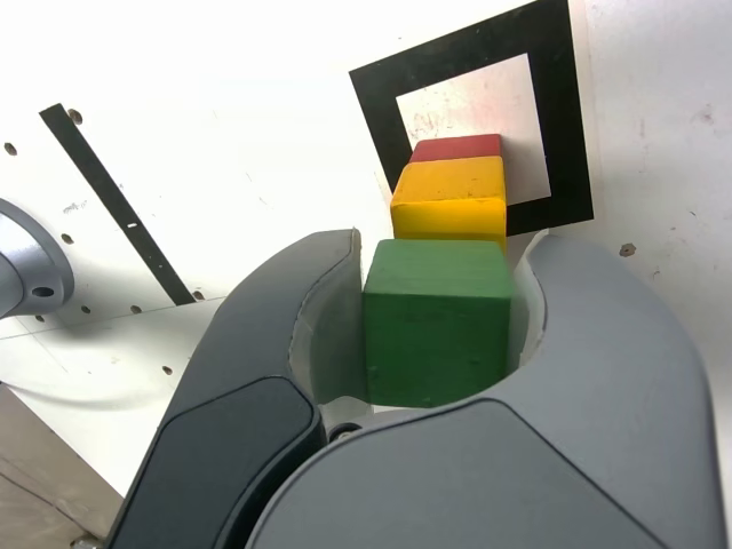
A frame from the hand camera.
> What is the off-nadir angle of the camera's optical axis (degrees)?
37
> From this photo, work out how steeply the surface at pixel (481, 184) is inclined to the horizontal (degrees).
90
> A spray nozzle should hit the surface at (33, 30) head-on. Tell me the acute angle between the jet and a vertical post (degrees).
0
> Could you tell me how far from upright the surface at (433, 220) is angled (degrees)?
85
